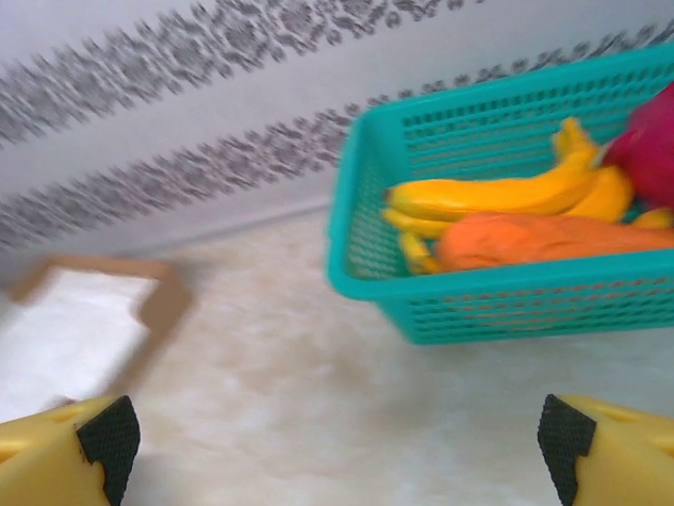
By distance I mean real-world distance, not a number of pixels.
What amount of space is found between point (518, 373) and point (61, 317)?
441mm

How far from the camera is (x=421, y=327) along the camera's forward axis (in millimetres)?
301

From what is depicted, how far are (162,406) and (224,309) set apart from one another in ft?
0.36

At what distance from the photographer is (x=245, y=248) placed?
1.629 ft

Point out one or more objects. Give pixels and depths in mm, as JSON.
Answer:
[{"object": "orange vegetable", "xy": [541, 238], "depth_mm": 261}]

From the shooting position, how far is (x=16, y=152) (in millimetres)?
499

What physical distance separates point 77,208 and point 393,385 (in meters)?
0.48

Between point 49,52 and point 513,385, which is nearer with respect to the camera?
point 513,385

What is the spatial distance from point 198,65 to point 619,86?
40.9 cm

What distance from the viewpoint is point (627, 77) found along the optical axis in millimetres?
380

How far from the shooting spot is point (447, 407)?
289 mm

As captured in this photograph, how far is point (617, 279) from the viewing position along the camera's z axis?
210 millimetres

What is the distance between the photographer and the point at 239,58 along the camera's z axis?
430 mm

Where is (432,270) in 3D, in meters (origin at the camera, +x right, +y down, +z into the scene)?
(0.078, 0.014, 0.342)

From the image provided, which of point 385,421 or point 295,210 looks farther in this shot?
point 295,210

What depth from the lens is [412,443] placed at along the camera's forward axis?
27.7 cm

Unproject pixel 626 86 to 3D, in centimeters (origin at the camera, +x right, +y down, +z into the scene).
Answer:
(26.5, -15.2, 38.1)

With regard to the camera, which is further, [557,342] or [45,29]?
[45,29]
